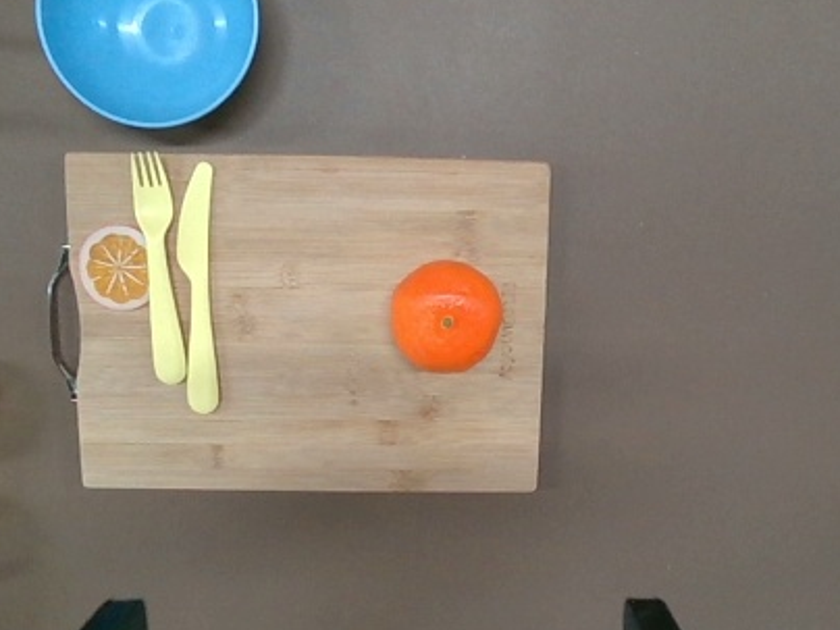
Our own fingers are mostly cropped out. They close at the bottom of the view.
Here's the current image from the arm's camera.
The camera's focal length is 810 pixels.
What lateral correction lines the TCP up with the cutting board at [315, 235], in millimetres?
75 millimetres left.

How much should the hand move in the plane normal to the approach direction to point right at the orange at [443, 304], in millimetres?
Go 12 millimetres right and 37 millimetres up.

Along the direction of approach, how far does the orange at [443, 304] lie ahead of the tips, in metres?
The orange at [443, 304]: 0.345 metres.

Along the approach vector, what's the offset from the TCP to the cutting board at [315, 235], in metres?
0.394 metres in the pointing direction.

